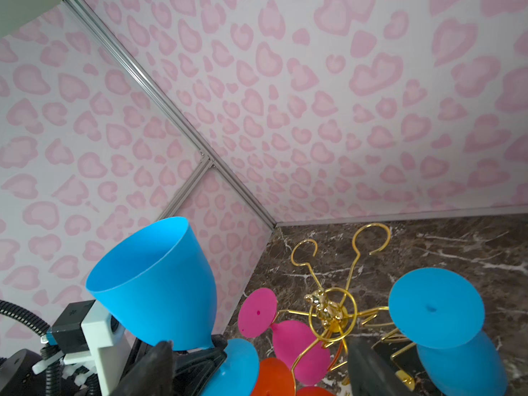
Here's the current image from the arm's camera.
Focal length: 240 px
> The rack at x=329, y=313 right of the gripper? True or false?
true
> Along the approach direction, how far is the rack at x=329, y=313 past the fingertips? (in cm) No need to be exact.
15
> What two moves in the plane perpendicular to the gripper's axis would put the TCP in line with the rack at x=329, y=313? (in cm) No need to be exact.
9 to the right, then 15 down
